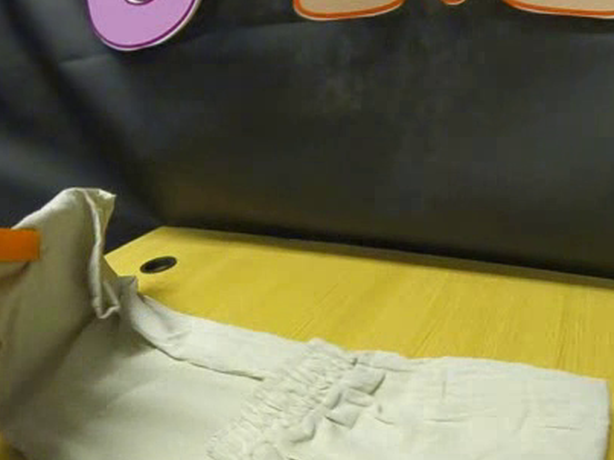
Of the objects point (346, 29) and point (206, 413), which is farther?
point (346, 29)

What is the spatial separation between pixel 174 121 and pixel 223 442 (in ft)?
1.77

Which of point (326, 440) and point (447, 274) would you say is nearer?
point (326, 440)

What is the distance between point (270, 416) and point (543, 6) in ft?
1.61

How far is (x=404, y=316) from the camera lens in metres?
0.49

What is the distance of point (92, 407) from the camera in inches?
14.31

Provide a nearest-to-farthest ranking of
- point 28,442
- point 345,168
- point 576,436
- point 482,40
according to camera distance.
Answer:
1. point 576,436
2. point 28,442
3. point 482,40
4. point 345,168

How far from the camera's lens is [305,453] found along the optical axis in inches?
10.74

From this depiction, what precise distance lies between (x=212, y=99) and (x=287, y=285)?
304 millimetres

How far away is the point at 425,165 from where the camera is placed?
21.31 inches

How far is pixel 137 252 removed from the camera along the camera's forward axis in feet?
2.62

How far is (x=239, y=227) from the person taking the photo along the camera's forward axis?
0.75 metres

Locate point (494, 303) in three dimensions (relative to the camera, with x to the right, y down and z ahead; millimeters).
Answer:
(198, 87, 484)

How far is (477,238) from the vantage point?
55.2 cm

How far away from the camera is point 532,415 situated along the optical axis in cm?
26.8

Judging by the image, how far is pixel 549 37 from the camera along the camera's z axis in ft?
1.38

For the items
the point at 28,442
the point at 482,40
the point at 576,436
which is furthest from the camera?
the point at 482,40

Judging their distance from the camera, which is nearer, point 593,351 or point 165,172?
point 593,351

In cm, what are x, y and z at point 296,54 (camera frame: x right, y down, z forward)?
(-2.3, -24.1, 55.8)

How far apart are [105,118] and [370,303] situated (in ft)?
1.83

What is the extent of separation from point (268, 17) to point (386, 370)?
47.9 cm

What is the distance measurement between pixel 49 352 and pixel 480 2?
570 millimetres

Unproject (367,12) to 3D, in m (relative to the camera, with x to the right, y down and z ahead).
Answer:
(0.052, -0.277, 0.496)
